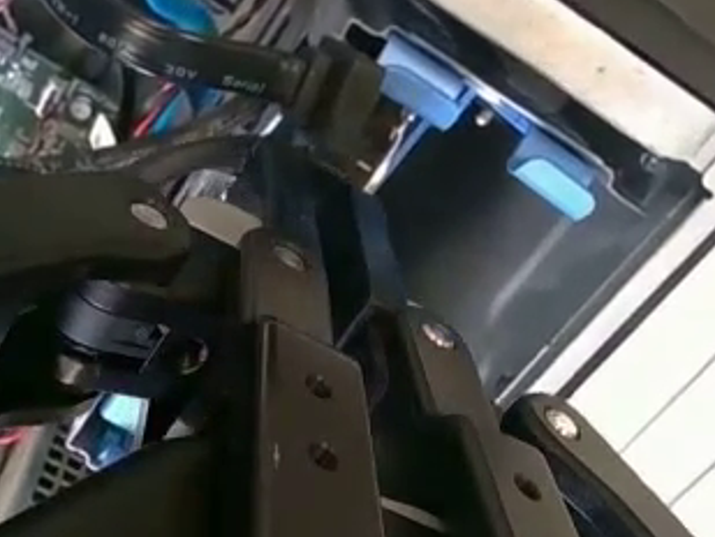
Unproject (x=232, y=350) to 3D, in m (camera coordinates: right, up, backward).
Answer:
(-0.014, -0.009, -0.099)

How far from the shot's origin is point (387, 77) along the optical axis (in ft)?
0.516

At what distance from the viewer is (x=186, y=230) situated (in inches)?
4.49

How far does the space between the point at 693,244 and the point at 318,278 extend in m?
0.078

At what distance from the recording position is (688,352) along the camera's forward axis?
38.5cm

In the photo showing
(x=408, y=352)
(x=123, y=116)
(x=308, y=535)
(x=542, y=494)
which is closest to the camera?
(x=308, y=535)

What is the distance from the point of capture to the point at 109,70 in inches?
11.56

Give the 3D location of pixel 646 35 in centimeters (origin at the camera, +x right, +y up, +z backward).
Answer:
(4.5, 3.6, -14.7)

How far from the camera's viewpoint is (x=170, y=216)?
0.115 metres

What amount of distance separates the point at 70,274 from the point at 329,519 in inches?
1.59

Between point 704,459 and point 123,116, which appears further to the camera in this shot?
point 704,459

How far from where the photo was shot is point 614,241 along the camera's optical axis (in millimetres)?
182

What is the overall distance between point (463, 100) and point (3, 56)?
0.185 m

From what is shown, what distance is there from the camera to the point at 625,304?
0.569 feet

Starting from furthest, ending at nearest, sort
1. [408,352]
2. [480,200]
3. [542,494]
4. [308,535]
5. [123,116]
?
1. [123,116]
2. [480,200]
3. [408,352]
4. [542,494]
5. [308,535]

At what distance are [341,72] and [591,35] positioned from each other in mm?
44

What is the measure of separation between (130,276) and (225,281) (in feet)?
0.051

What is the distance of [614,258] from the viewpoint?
18.0 cm

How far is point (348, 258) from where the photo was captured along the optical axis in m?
0.144

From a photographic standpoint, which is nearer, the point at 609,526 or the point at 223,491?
the point at 223,491

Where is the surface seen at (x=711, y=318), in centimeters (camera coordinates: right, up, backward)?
(14.0, -2.0, -37.8)

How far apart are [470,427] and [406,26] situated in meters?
0.080

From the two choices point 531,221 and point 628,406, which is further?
point 628,406
